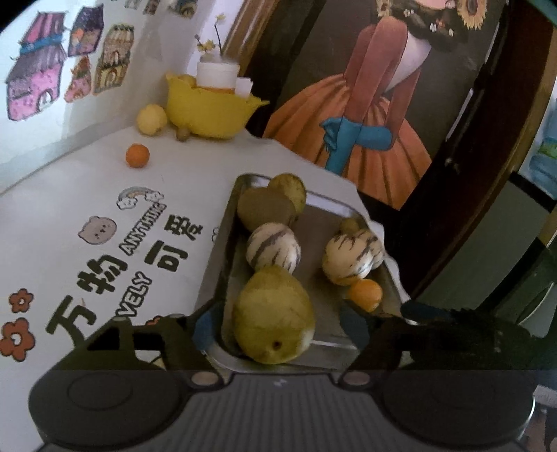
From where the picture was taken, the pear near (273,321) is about 13.9 centimetres away.
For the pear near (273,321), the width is 5.0 centimetres.
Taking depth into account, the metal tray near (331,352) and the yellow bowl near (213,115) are 41.0 centimetres apart.
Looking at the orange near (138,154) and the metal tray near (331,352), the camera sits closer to the metal tray.
